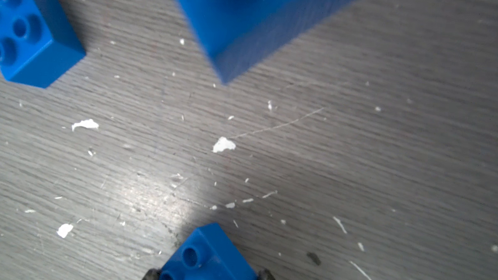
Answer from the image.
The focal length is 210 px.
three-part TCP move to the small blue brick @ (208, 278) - 0.5 centimeters to the left / 1.1 centimeters up / 0.7 centimeters back
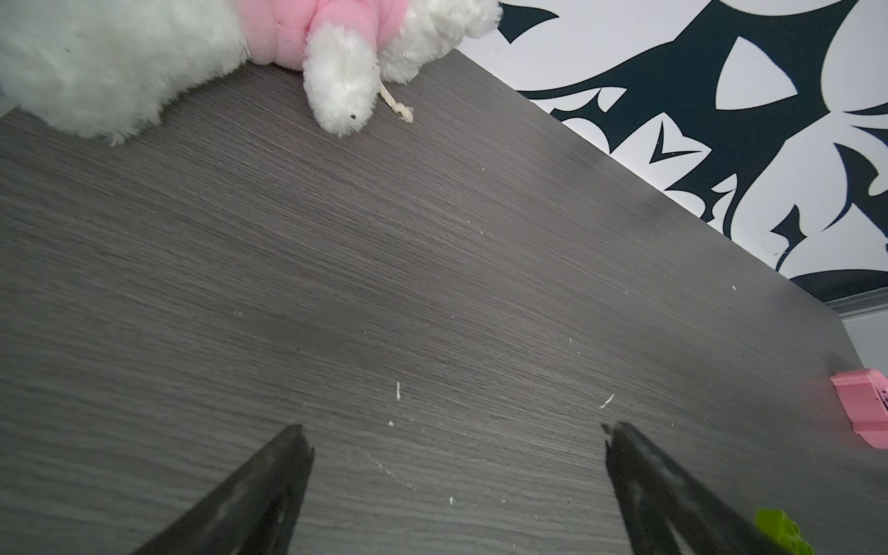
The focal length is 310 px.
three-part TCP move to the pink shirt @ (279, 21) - 11.0 centimeters to the left / 12.9 centimeters up / 17.9 centimeters forward
